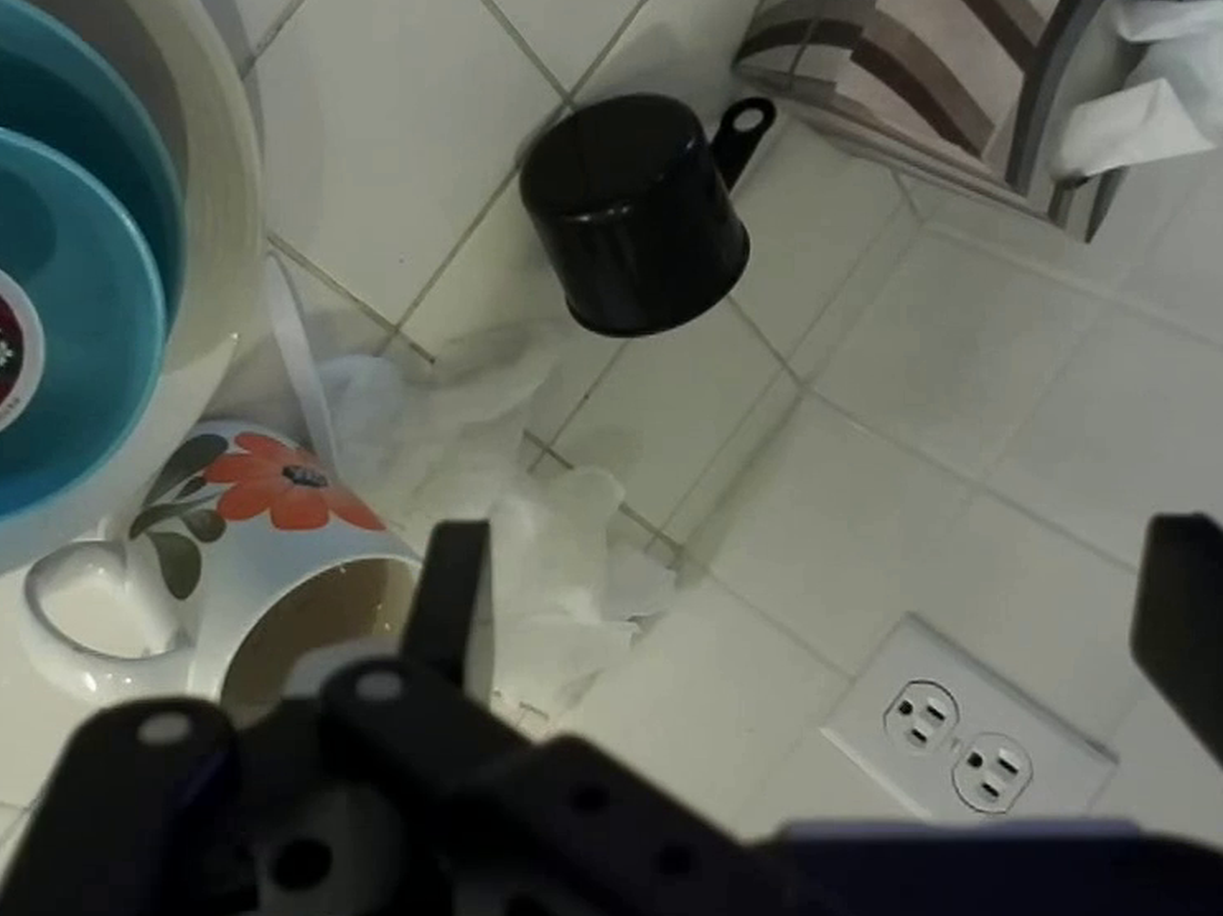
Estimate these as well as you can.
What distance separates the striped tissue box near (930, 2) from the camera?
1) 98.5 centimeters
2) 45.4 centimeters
2
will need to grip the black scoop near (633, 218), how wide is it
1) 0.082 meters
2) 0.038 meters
1
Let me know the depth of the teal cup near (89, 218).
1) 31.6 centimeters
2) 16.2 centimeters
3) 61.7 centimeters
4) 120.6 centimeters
1
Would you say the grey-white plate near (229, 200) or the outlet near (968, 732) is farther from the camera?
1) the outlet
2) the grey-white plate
1
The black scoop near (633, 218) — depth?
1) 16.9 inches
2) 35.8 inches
1
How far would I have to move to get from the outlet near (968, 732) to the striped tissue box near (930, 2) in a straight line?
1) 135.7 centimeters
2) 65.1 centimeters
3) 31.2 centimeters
3
